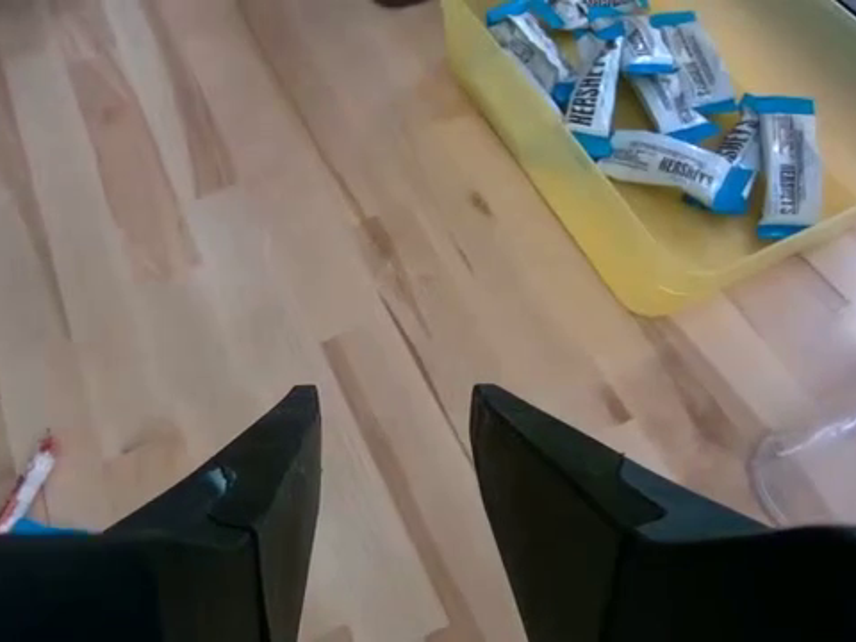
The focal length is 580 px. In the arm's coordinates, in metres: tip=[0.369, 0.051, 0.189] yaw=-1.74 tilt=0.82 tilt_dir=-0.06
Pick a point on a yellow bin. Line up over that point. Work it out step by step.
Yellow bin: pixel (835, 63)
Spot straight below the gripper: (425, 529)
Offset right in the picture ≈ 0.253 m
Offset up in the picture ≈ 0.251 m
Picture right, in the arm's axes = (cos(yaw), sin(yaw)) = (cos(-1.74), sin(-1.74)) = (-0.168, -0.986)
Picture up, in the arm's axes = (-sin(yaw), cos(yaw)) = (0.986, -0.168)
Move = offset right * picture right + offset up * picture up = 0.253 * (-0.168, -0.986) + 0.251 * (0.986, -0.168) = (0.205, -0.292) m
Target = tip + move = (0.369, 0.051) + (0.205, -0.292) = (0.574, -0.241) m
Distance to move = sqrt(0.205^2 + (-0.292)^2) = 0.357 m
Lined up before the move (within 0.02 m)? 0.357 >= 0.02, so no
